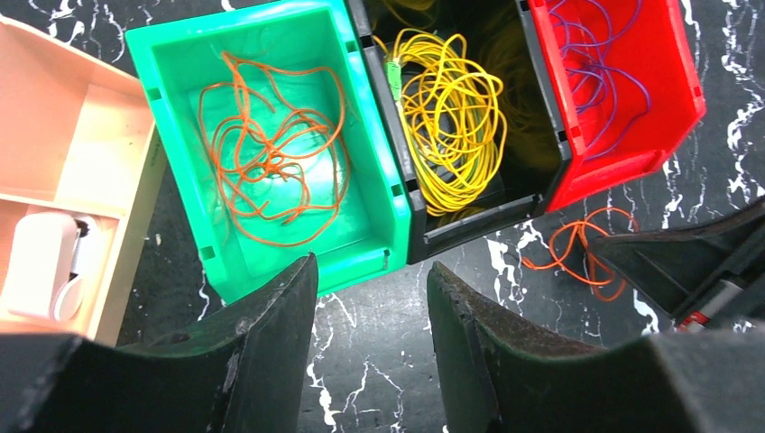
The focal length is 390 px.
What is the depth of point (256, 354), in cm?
7.7
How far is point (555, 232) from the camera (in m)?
0.348
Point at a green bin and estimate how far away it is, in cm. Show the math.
Position in the image: (293, 35)
Edges: (176, 179), (378, 114)
Size in the image = sqrt((378 - 176)**2 + (179 - 114)**2) = 212 px
True size ~ 11.8 cm
Distance from the camera = focal length * true size / size in the image = 390 * 11.8 / 212 = 21.7 cm
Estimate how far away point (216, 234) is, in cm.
21.7
